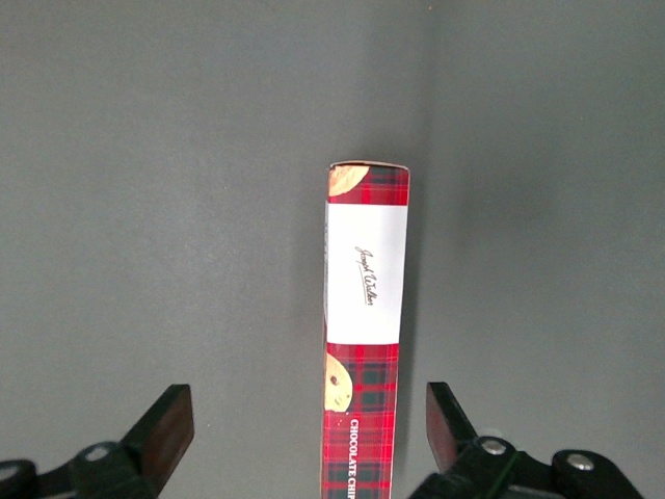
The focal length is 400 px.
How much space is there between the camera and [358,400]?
0.705 feet

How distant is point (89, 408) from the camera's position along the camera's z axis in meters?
0.298

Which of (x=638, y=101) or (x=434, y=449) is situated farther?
(x=638, y=101)

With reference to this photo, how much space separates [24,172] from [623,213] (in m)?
0.416

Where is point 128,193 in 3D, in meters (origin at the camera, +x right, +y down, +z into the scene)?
(-0.140, -0.041, 0.272)

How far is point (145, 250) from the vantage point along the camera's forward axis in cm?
27.9

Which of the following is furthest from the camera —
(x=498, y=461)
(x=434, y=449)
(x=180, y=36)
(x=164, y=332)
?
(x=164, y=332)

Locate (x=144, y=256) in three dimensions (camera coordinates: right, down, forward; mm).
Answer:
(-133, 1, 280)

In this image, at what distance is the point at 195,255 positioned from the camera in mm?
281

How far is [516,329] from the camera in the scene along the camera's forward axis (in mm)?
300

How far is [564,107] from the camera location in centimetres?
27.4

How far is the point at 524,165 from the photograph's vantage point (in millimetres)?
280

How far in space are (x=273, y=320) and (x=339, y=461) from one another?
0.108 m

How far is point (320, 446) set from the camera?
312 mm

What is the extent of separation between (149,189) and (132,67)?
0.078m

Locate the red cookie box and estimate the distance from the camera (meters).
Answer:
[365, 333], 0.209 meters

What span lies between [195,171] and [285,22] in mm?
112

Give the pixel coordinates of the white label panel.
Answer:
(363, 273)
